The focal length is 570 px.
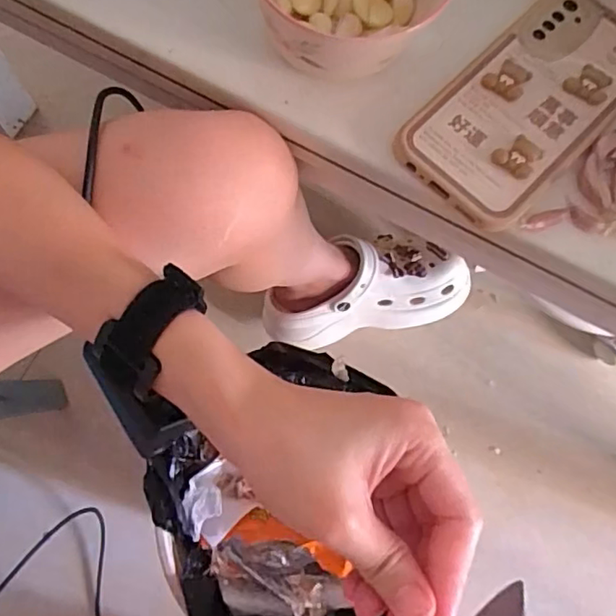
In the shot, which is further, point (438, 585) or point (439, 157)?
point (439, 157)

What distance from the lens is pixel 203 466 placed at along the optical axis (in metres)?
0.530

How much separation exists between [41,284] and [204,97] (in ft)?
0.533

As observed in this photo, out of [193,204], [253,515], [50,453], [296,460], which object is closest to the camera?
[296,460]

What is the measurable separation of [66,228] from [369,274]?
467 mm

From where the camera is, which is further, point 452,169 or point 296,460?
point 452,169

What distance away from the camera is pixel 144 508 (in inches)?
28.74

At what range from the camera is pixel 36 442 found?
0.733m

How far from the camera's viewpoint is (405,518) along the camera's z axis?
0.272 meters

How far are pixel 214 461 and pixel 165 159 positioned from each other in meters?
0.320

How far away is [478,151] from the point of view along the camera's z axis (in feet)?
1.076

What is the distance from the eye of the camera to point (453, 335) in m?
0.798

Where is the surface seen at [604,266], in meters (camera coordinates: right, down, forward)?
(0.155, -0.027, 0.338)

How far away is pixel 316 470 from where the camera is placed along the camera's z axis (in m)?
0.230

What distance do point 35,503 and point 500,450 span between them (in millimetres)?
589

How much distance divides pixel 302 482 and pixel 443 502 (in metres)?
0.056

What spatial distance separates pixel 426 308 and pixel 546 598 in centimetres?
36.2

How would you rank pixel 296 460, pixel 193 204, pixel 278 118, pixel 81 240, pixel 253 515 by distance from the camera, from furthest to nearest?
1. pixel 253 515
2. pixel 278 118
3. pixel 193 204
4. pixel 81 240
5. pixel 296 460

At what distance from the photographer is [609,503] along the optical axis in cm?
80.6

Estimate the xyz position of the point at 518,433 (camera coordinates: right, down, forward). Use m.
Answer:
(0.253, 0.148, 0.799)

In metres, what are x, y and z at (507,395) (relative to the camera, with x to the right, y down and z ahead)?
(0.244, 0.102, 0.805)

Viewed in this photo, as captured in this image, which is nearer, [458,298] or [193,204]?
[193,204]

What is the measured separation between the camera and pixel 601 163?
34.2 centimetres
